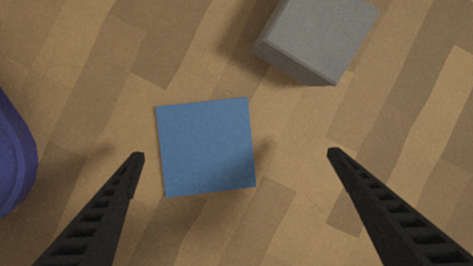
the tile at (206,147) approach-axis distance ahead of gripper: 32mm.
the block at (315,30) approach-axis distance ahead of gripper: 23mm.
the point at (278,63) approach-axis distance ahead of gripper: 43mm.
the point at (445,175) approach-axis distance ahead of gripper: 31mm.
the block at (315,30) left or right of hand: Right.
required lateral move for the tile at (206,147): Left.
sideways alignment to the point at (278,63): Right 27mm.
